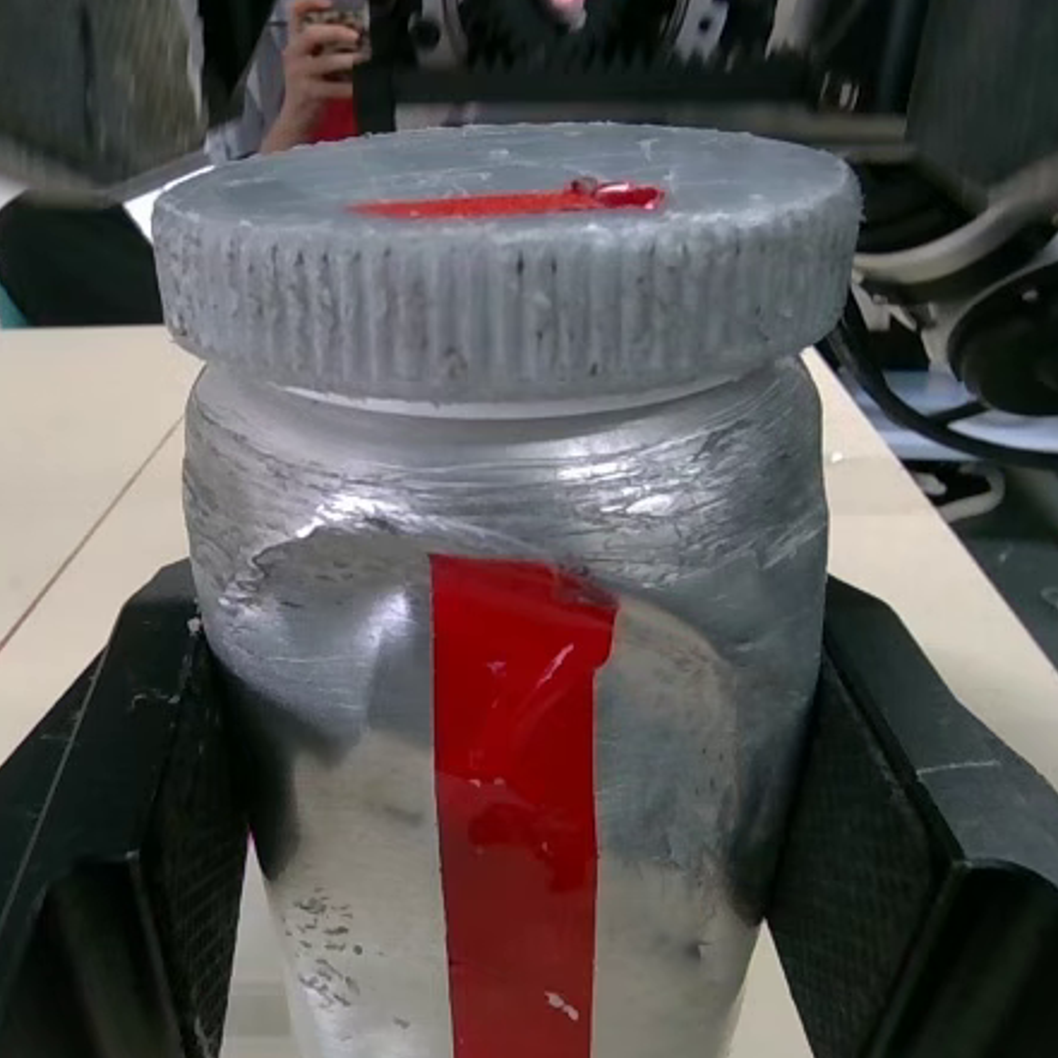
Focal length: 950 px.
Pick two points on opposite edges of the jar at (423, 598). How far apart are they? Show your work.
True span ≈ 4.5 cm
Endpoints: (200, 598), (821, 598)
Apparent span = 821 - 200 = 621 px
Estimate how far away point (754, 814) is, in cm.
6.9
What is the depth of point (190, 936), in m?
0.068
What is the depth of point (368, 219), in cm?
5.6
